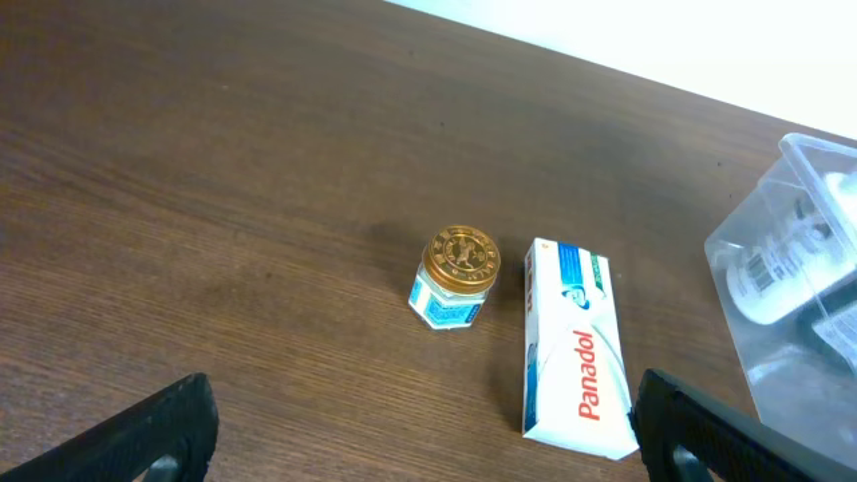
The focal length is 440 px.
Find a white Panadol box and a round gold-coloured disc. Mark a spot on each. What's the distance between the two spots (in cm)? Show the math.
White Panadol box: pixel (576, 386), depth ≈ 21.6 cm
Round gold-coloured disc: pixel (462, 253), depth ≈ 22.5 cm
Difference across the image ≈ 8.7 cm
Depth difference = 22.5 − 21.6 = 0.9 cm
Distance = √(difference across the image² + depth difference²) = √(8.7² + 0.9²) = 8.7 cm
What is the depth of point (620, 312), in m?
0.291
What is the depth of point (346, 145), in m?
0.346
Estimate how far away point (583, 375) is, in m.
0.220
